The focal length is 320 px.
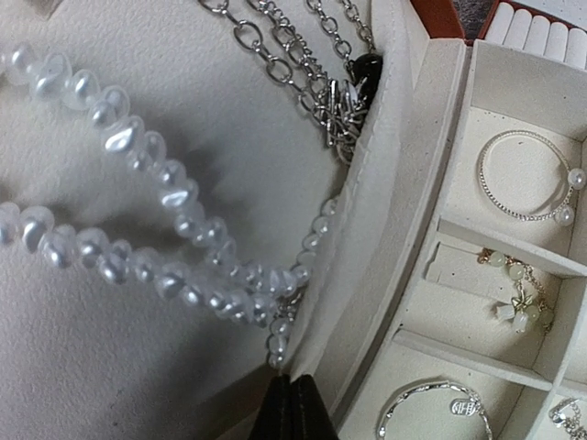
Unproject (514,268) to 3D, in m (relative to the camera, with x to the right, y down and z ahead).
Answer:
(0.113, 0.023, 0.126)

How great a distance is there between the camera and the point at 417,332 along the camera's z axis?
5.58 inches

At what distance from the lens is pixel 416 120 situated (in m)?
0.122

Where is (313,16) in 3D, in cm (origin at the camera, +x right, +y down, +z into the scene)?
(0.8, -6.3, 8.2)

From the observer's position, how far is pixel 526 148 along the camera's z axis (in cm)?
13.6

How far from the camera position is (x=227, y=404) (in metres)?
0.087

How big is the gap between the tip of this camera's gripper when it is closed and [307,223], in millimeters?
54

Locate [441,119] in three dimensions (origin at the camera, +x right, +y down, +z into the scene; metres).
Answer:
(0.066, -0.043, 0.118)

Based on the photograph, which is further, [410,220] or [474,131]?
[474,131]

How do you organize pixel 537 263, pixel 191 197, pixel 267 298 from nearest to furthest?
pixel 191 197 < pixel 267 298 < pixel 537 263

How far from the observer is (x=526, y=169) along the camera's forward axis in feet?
0.440

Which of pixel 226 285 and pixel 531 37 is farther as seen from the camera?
pixel 531 37

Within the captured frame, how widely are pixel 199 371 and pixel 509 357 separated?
141 mm

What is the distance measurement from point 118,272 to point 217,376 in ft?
0.145

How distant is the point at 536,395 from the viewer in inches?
3.84

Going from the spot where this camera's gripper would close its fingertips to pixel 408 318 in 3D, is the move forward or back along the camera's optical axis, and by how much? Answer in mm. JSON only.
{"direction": "forward", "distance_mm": 53}

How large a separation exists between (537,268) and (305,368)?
0.121m

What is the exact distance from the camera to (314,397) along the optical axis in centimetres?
7.5

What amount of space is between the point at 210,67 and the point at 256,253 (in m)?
0.050

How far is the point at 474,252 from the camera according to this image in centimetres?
13.7

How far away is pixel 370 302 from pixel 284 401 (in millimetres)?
55

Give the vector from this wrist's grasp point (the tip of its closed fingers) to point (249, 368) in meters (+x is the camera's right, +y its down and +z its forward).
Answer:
(-0.014, -0.009, -0.004)

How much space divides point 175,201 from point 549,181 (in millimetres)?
177

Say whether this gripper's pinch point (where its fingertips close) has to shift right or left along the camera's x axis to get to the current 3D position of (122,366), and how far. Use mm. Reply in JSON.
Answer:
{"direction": "left", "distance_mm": 40}

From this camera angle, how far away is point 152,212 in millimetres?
62

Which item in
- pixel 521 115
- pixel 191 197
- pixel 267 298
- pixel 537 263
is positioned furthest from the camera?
pixel 521 115
